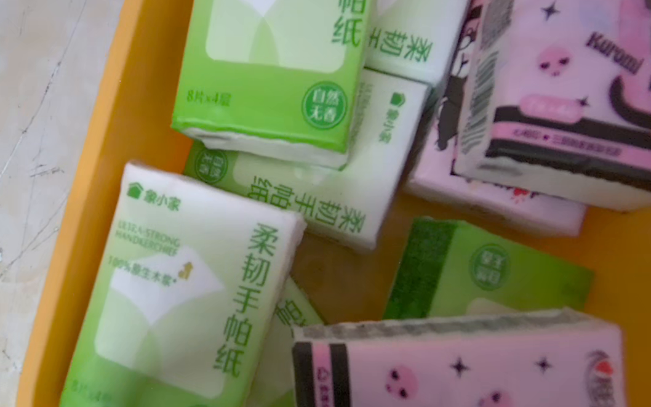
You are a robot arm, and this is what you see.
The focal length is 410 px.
Measured from the camera, pixel column 392, row 32 is 15.9 centimetres away.
The depth of pixel column 362, row 97 exceeds that of the pocket tissues at pixel column 183, row 316 by 4.2 centimetres.
The 3D distance between the pocket tissues at pixel column 183, row 316 and pixel column 67, row 360 comes to 4.1 centimetres.
When pixel column 67, row 360 and pixel column 333, row 225 are compared by camera distance, the farther is pixel column 333, row 225.
Of pixel column 242, row 332 and pixel column 411, row 104, the more distant from the viewpoint is pixel column 411, row 104.
By my estimate, pixel column 327, row 175 is 14.9 centimetres from the camera.
